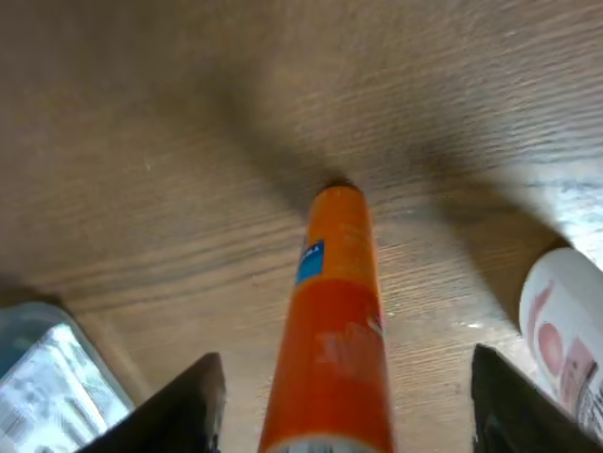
Question: Report the depth value at the spot at 540,385. (Unit: inches)
Answer: 8.5

Question: Find an orange tube and give the pixel. If something is missing from the image, reply "skip".
Answer: 338,313

Question: For this image, determine the depth of the spot at 146,48. (Unit: inches)
Answer: 6.4

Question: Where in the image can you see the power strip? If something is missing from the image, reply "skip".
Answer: skip

